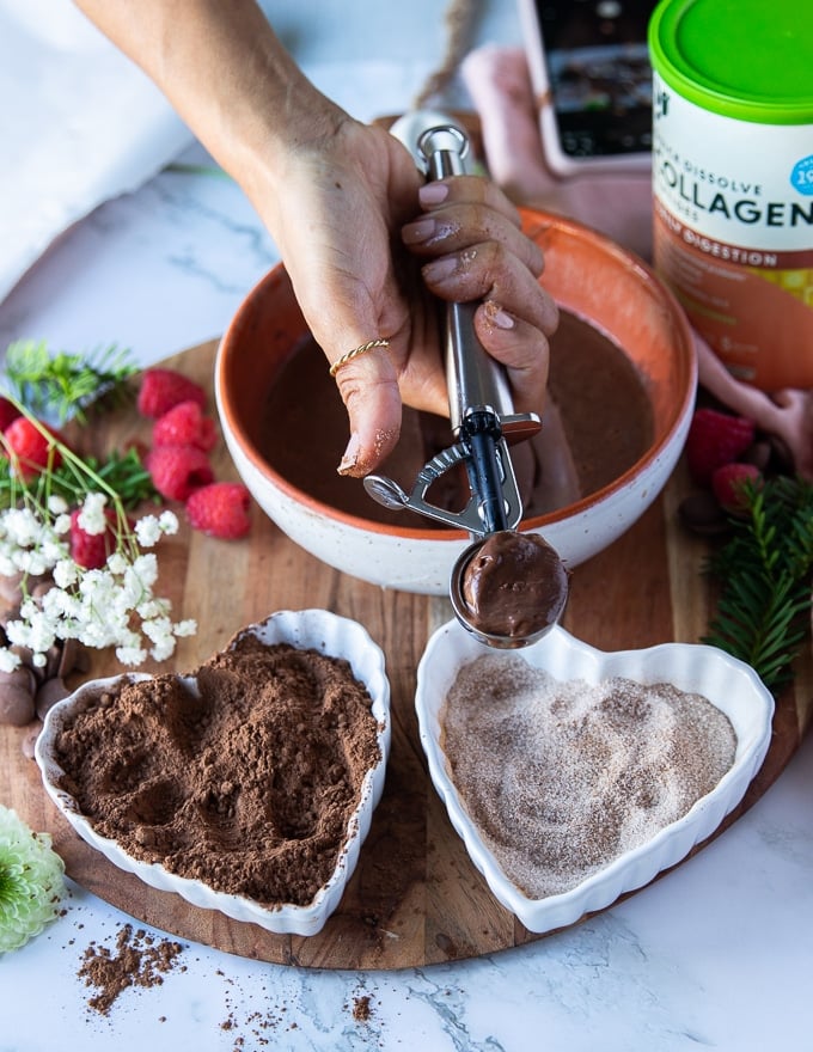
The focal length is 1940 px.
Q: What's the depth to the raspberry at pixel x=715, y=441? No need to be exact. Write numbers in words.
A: Seventy-nine centimetres
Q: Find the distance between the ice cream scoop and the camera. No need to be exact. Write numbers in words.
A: Sixty-seven centimetres
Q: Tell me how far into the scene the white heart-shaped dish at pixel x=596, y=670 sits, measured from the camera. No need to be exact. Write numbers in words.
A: Seventy-one centimetres
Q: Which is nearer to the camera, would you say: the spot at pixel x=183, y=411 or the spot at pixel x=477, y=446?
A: The spot at pixel x=477, y=446
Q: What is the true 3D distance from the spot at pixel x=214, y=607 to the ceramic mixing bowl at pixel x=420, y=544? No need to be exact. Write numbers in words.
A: Eleven centimetres
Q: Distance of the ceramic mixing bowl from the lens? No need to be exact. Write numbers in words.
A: Seventy-one centimetres
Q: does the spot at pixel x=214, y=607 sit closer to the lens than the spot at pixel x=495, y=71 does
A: Yes
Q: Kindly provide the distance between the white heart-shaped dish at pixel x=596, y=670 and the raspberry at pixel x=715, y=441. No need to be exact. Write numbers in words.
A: Thirteen centimetres
